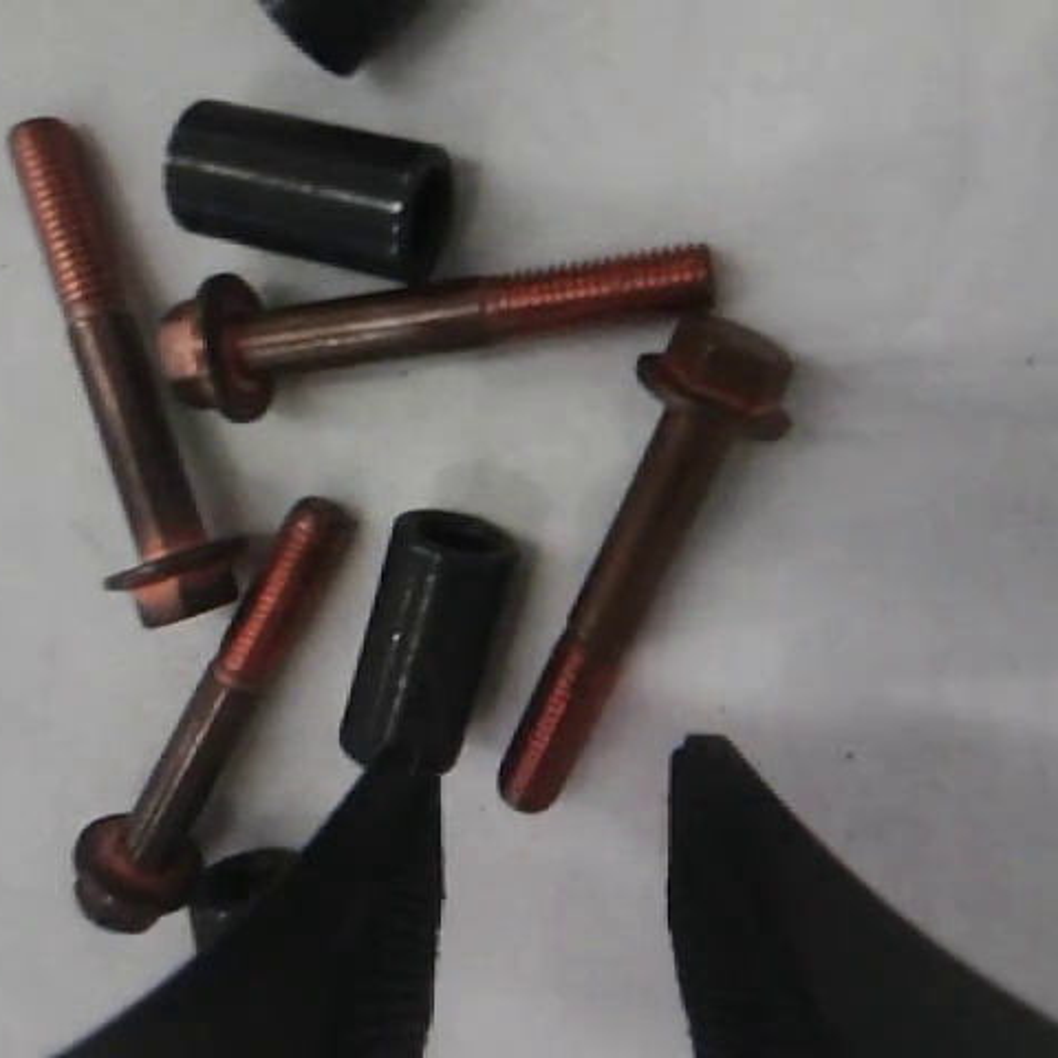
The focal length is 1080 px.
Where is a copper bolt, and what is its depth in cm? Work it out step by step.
Position in the image: (137, 860)
Edge pixels: (101, 926), (328, 500)
Span in pixels = √((328 - 101)² + (926 - 500)²) = 483 px
True span ≈ 7.3 cm
Distance from the camera = focal length × true span / span in pixels = 1080 × 7.3 / 483 = 16.3 cm
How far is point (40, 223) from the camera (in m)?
0.149
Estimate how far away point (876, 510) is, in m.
0.141
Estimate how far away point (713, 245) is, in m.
0.140
